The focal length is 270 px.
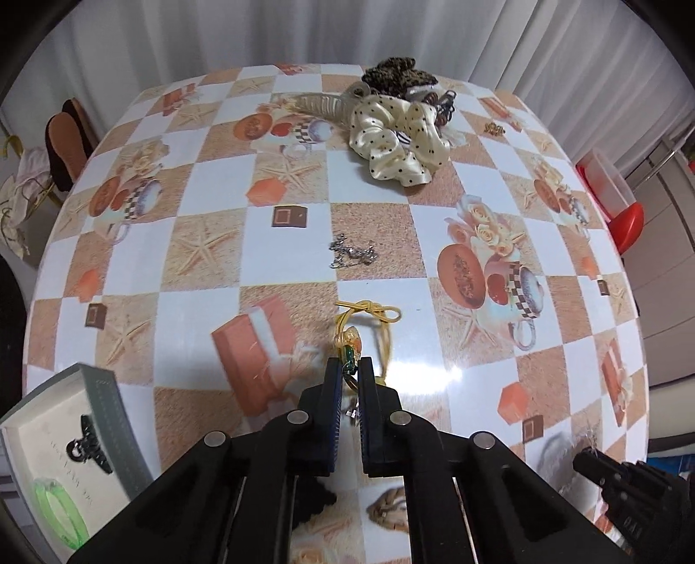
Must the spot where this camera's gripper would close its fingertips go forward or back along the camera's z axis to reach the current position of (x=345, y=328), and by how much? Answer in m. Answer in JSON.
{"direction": "forward", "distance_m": 0.031}

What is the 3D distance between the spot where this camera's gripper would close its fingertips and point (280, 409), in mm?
52

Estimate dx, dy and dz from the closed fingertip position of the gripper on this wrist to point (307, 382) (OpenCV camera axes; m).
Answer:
(-0.025, 0.015, 0.019)

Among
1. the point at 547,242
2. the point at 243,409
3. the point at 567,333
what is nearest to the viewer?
the point at 243,409

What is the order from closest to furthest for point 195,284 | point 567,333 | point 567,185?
1. point 195,284
2. point 567,333
3. point 567,185

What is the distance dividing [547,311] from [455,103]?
1.042ft

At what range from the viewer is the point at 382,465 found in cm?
6.0

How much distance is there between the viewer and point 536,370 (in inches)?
6.66

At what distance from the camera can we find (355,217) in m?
0.194

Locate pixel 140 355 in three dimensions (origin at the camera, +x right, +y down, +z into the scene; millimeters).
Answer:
(-143, 40, 137)

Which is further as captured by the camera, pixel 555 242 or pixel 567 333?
pixel 555 242

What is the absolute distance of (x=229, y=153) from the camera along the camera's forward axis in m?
0.206

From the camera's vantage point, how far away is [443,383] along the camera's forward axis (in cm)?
15.9

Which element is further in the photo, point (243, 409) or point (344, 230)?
point (344, 230)

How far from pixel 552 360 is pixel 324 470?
20.9 cm

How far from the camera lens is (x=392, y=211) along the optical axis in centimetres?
20.1

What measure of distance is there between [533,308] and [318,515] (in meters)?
0.222

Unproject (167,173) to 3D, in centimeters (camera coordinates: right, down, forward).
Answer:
(-17.4, -11.7, 19.2)

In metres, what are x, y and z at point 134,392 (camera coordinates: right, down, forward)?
(-0.145, 0.065, 0.128)

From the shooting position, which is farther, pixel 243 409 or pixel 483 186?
pixel 483 186

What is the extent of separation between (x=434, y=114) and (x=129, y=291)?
0.274m

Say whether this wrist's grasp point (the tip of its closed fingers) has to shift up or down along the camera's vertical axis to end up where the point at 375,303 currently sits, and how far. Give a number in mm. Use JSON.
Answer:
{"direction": "up", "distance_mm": 30}

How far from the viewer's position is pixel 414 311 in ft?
0.570

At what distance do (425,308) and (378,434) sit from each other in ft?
0.388

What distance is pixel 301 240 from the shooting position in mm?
182

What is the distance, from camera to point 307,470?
61mm

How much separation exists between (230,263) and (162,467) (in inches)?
5.89
